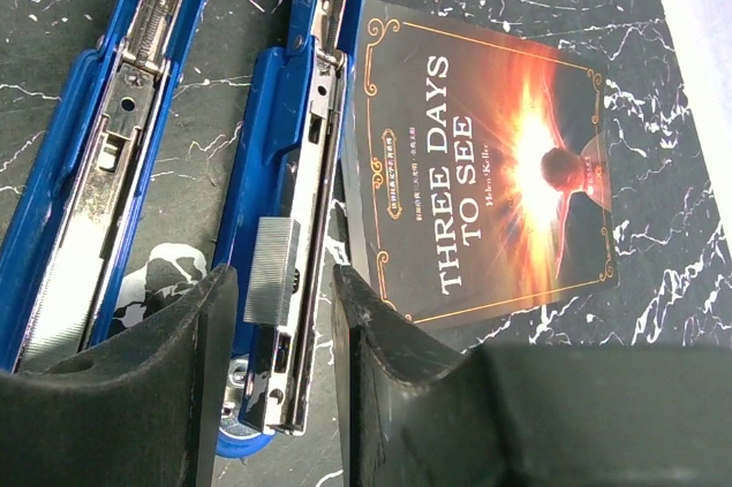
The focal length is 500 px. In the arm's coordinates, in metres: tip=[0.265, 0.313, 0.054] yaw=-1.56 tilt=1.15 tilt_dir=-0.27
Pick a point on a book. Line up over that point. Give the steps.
Book: pixel (477, 196)
Going straight down, the gripper lands at: (262, 277)
Offset right in the image ≈ 0.129 m
Offset up in the image ≈ 0.046 m
Image right, in the arm's axes = (cos(yaw), sin(yaw)) = (cos(-1.56), sin(-1.56)) = (0.011, -1.000)
Image up, in the arm's axes = (-sin(yaw), cos(yaw)) = (1.000, 0.011)
Move = offset right * image right + offset up * image up = 0.129 * (0.011, -1.000) + 0.046 * (1.000, 0.011) = (0.047, -0.128) m
Target = tip + move = (0.265, 0.313) + (0.047, -0.128) = (0.312, 0.185) m
Length of the move = sqrt(0.047^2 + (-0.128)^2) = 0.136 m
Lined up before the move (within 0.02 m)? 0.136 >= 0.02, so no
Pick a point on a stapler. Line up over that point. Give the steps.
Stapler: pixel (284, 169)
Going straight down, the gripper lands at: (262, 277)
Offset right in the image ≈ 0.011 m
Offset up in the image ≈ 0.038 m
Image right, in the arm's axes = (cos(yaw), sin(yaw)) = (cos(-1.56), sin(-1.56)) = (0.011, -1.000)
Image up, in the arm's axes = (-sin(yaw), cos(yaw)) = (1.000, 0.011)
Move = offset right * image right + offset up * image up = 0.011 * (0.011, -1.000) + 0.038 * (1.000, 0.011) = (0.038, -0.011) m
Target = tip + move = (0.265, 0.313) + (0.038, -0.011) = (0.303, 0.302) m
Length of the move = sqrt(0.038^2 + (-0.011)^2) = 0.040 m
Lined up before the move (within 0.02 m)? 0.040 >= 0.02, so no
